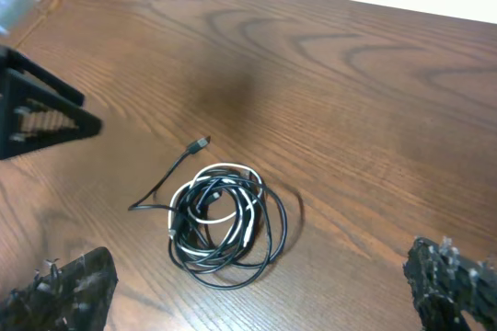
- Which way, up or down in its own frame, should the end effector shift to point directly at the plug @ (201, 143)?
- down
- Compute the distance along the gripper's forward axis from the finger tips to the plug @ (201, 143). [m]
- 0.350 m
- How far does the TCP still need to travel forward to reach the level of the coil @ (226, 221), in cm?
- 25.5 cm
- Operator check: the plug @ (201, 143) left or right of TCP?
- left
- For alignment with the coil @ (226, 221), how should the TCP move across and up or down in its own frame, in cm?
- left 3.4 cm, down 16.0 cm
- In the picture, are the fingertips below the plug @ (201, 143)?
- yes
